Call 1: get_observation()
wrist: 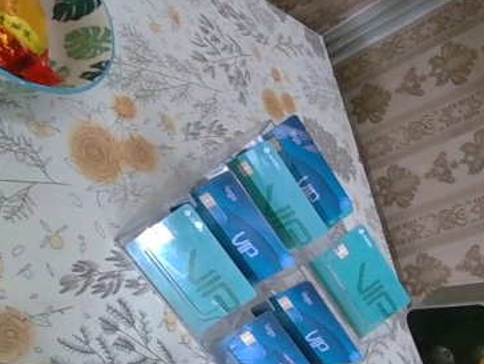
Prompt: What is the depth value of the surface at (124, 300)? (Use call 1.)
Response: 343 millimetres

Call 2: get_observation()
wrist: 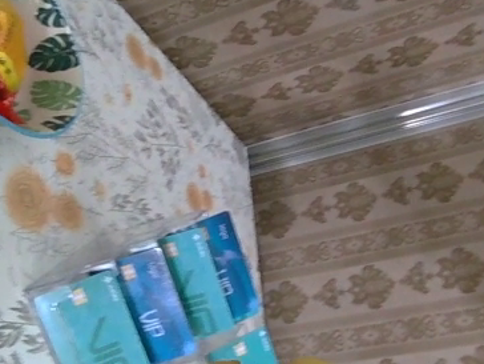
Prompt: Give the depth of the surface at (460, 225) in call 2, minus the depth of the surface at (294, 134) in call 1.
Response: 378 millimetres

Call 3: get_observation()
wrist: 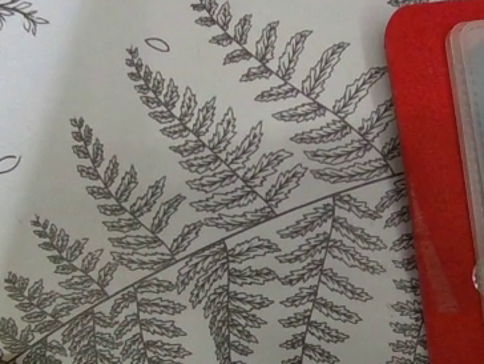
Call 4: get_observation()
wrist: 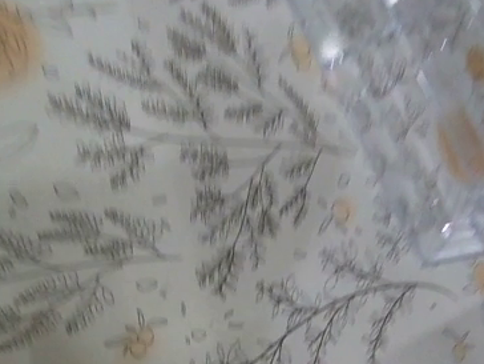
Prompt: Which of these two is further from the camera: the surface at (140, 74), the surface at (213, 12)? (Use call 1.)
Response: The surface at (213, 12)

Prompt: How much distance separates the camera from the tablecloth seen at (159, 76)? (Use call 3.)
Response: 106 millimetres

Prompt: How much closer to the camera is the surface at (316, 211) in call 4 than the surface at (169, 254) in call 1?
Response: 158 millimetres

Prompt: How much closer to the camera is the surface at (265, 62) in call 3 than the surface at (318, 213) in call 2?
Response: 750 millimetres

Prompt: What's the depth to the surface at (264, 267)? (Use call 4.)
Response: 184 millimetres

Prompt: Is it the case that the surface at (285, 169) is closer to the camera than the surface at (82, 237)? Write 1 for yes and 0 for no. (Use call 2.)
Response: 0

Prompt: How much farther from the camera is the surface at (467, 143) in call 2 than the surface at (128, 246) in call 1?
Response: 450 millimetres

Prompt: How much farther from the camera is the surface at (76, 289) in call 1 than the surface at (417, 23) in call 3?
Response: 217 millimetres

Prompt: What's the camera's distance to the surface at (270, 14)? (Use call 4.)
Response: 211 millimetres

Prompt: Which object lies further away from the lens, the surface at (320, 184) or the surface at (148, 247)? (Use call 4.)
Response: The surface at (320, 184)

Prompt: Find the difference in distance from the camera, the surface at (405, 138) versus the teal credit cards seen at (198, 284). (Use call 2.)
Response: 453 millimetres

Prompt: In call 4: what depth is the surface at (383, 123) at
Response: 233 millimetres

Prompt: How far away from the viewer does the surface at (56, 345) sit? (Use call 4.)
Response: 143 millimetres

